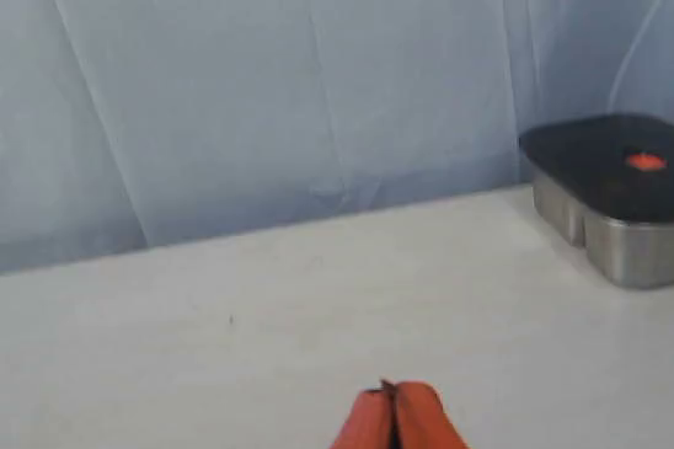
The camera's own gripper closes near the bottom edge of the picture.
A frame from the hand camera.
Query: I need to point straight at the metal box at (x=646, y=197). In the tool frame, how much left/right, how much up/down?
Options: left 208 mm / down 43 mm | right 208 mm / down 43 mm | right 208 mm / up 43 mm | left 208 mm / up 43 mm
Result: right 208 mm / down 43 mm
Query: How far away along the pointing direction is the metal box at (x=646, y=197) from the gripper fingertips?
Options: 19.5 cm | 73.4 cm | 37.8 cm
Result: 37.8 cm
